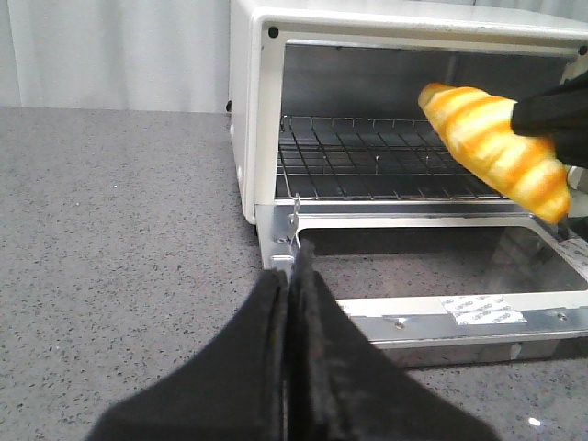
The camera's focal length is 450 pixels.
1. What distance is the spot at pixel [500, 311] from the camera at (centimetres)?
31
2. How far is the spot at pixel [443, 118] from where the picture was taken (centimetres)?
37
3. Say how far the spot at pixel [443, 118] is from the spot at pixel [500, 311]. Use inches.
6
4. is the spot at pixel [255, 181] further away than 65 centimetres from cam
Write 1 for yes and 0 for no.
0
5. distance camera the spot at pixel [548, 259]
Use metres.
0.40
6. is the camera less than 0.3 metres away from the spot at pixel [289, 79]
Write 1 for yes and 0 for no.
0
